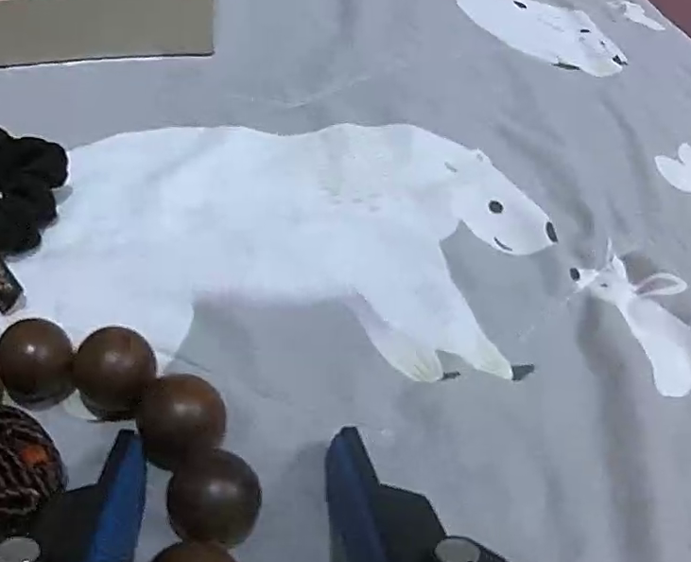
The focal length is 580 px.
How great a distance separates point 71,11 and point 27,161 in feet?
0.30

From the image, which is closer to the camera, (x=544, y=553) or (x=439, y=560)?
(x=439, y=560)

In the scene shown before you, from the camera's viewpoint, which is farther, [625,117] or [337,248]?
[625,117]

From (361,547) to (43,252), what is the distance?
0.399 feet

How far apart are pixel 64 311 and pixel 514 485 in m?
0.12

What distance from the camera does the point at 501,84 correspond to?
0.830ft

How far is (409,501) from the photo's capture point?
90 millimetres

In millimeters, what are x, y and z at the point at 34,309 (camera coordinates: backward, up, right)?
(-138, -8, -81)

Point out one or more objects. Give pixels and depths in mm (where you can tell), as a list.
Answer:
- dark woven knot [1, 468]: 95 mm
- brown bead bracelet [185, 416]

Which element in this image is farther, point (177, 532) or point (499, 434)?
point (499, 434)

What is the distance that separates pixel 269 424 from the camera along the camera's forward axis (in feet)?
0.43

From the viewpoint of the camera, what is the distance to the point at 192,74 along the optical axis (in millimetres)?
224

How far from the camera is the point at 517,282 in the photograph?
0.17m

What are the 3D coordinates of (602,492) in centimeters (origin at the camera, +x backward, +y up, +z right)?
(-13.1, -5.2, 6.7)

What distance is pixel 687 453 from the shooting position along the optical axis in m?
0.14

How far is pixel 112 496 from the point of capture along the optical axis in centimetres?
8.5

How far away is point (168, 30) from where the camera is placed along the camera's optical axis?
0.22 m
